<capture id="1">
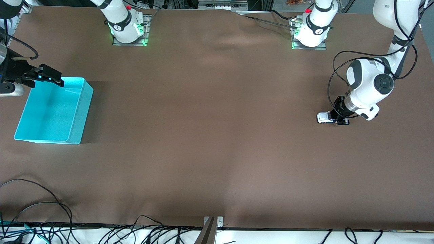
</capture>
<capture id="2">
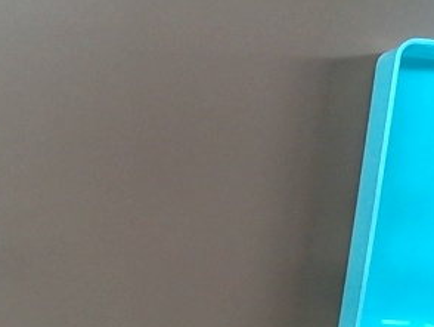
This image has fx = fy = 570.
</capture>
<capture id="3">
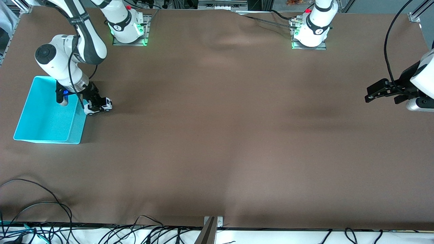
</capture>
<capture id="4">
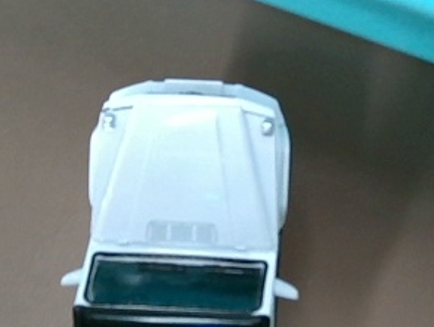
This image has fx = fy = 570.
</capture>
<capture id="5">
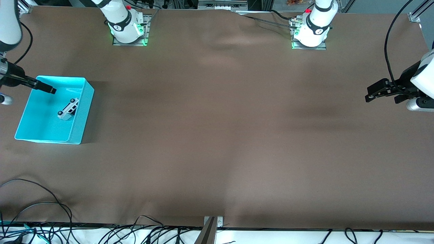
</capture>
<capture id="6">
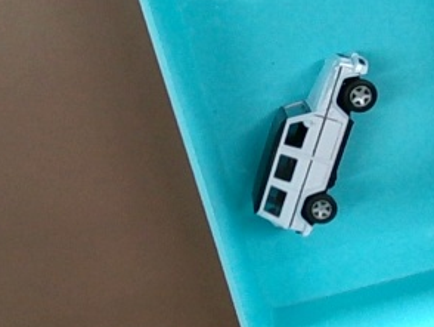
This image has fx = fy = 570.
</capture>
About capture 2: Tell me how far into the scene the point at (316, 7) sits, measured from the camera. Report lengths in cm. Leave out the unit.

52.9

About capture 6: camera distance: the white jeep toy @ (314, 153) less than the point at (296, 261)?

Yes.

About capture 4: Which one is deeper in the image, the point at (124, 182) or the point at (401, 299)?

point at (401, 299)

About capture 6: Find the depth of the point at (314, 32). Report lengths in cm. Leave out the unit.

40.6

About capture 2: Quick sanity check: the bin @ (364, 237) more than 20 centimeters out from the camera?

Yes.

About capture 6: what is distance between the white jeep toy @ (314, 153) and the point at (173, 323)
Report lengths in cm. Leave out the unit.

18.8

